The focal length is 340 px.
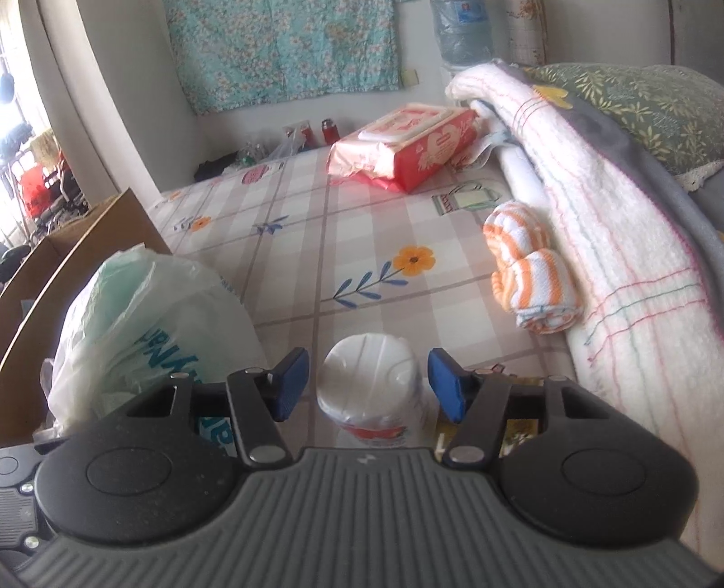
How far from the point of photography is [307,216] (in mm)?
400

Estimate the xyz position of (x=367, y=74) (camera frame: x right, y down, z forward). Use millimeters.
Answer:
(-3, -1065, 1553)

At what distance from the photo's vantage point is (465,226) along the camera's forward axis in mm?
310

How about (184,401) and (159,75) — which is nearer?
(184,401)

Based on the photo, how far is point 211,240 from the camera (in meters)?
0.422

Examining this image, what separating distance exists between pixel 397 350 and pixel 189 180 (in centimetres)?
192.3

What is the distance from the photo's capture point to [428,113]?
0.411 meters

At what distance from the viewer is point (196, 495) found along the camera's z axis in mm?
43

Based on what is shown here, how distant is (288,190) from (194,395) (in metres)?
0.425

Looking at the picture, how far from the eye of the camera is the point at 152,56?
1294mm

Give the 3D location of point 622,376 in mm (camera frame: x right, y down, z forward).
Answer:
(134, 52, 136)

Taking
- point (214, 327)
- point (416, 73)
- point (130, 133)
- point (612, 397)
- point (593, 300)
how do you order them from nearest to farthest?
point (612, 397)
point (593, 300)
point (214, 327)
point (130, 133)
point (416, 73)

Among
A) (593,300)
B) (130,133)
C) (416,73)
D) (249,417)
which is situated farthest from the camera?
(416,73)

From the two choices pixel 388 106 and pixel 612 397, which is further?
pixel 388 106

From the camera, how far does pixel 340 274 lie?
1.009 feet

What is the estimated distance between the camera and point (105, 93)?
41.57 inches

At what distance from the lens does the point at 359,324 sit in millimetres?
261

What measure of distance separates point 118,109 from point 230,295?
1582 millimetres

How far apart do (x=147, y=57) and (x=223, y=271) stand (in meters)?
1.809

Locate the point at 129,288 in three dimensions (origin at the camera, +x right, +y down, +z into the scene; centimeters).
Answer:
(-17.1, 0.8, 20.1)

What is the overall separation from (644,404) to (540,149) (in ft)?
0.784

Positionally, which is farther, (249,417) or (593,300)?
(593,300)

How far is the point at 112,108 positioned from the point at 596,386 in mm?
1855
